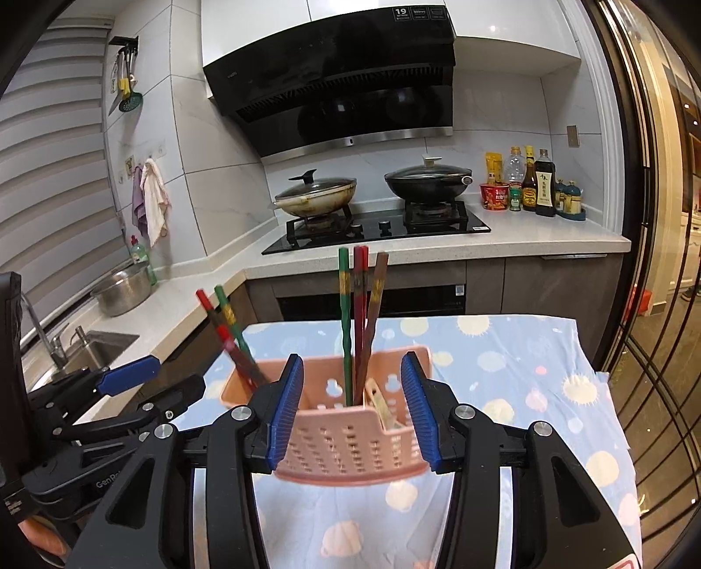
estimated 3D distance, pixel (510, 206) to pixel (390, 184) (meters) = 0.528
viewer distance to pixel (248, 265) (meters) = 0.824
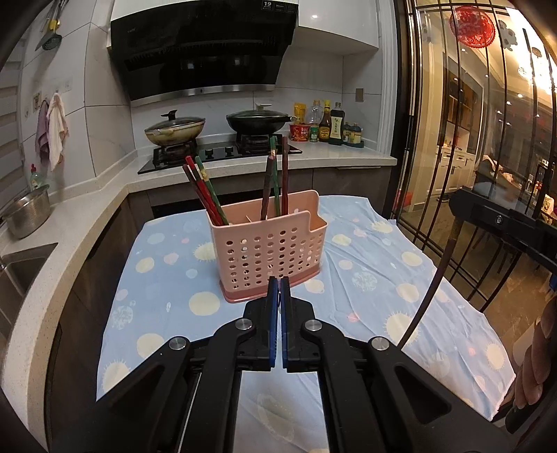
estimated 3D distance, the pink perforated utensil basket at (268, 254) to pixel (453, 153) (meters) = 0.972
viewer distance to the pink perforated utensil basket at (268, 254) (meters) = 0.309
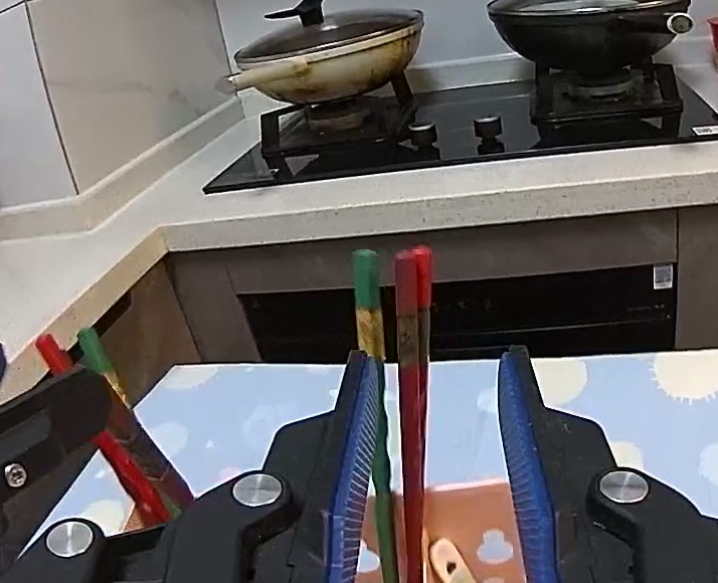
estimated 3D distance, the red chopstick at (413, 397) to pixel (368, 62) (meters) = 0.766
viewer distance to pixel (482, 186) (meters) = 0.707
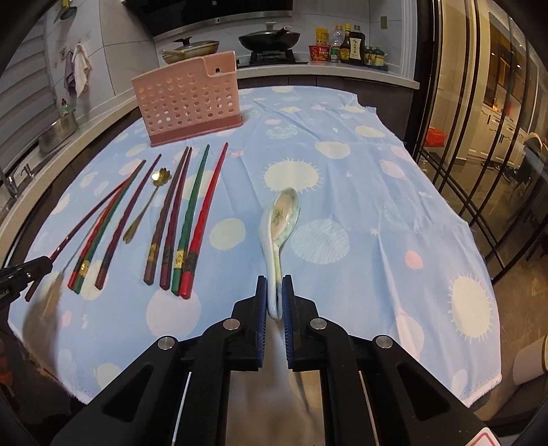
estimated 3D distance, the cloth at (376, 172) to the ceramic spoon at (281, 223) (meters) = 0.152
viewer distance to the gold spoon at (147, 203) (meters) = 0.220
